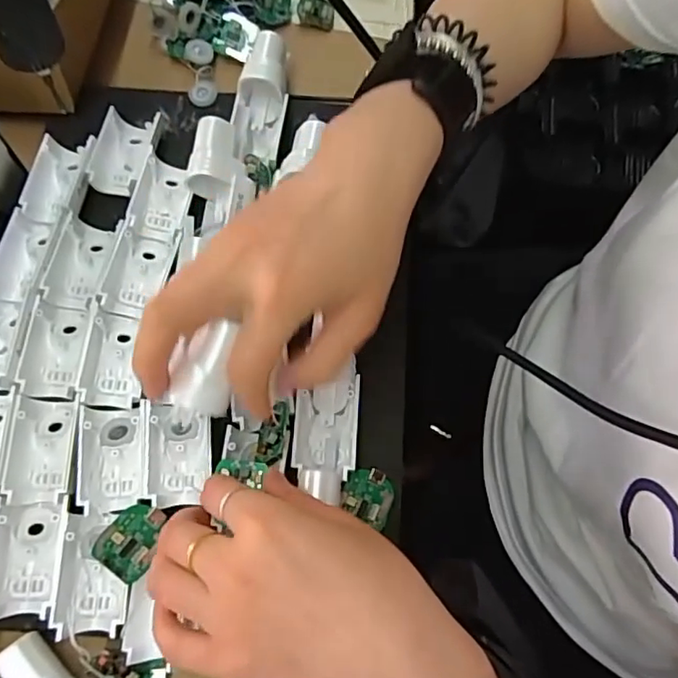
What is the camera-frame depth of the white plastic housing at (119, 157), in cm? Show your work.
Opposite edges: (157, 112), (122, 197)
Physical span across the line of sight ≈ 6.0 cm
Span in the image = √((157 - 122)² + (197 - 112)²) = 92 px
Focal length ≈ 580 px
Distance = focal length · physical span / span in the image = 580 · 6.0 / 92 = 37.8 cm
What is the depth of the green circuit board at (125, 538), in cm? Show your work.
Opposite edges: (158, 509), (108, 570)
Physical span across the line of sight ≈ 3.9 cm
Span in the image = √((158 - 108)² + (570 - 509)²) = 79 px
Distance = focal length · physical span / span in the image = 580 · 3.9 / 79 = 28.6 cm
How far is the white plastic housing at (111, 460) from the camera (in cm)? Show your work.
Opposite edges: (110, 410), (111, 513)
Physical span across the line of sight ≈ 5.5 cm
Span in the image = √((111 - 110)² + (513 - 410)²) = 103 px
Distance = focal length · physical span / span in the image = 580 · 5.5 / 103 = 31.0 cm
